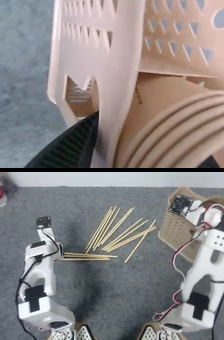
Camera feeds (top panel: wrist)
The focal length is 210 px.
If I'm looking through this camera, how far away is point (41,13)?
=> approx. 247 millimeters
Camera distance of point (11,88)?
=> approx. 253 millimeters
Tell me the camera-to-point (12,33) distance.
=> approx. 239 millimeters
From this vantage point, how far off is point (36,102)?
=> approx. 269 millimeters
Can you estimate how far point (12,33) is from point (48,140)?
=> approx. 140 millimeters
